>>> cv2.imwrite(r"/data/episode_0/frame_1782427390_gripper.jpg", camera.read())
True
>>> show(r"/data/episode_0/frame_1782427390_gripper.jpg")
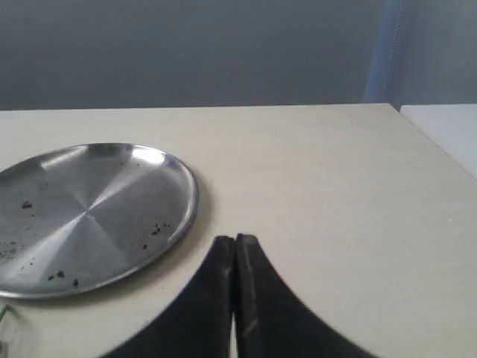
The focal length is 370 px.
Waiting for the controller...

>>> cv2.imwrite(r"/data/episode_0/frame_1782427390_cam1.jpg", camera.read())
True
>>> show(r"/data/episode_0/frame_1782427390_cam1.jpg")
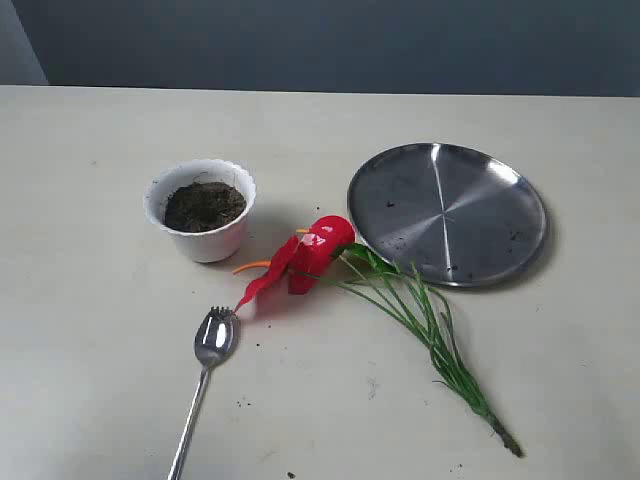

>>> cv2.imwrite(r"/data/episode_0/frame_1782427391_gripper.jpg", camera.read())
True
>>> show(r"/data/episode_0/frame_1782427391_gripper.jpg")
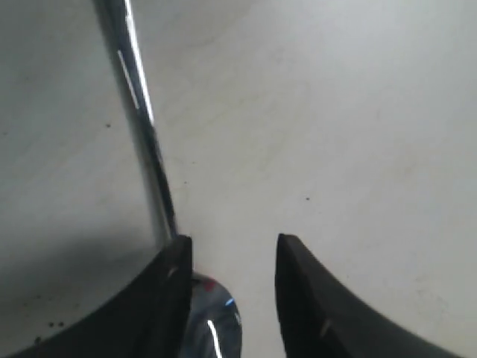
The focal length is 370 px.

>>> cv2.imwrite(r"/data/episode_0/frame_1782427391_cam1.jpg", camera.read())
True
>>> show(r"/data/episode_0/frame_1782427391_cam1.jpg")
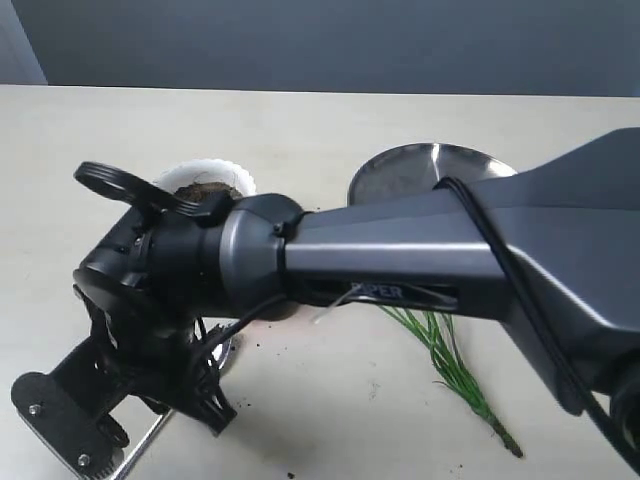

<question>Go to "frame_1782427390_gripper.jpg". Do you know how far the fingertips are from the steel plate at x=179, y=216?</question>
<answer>28.4 cm</answer>
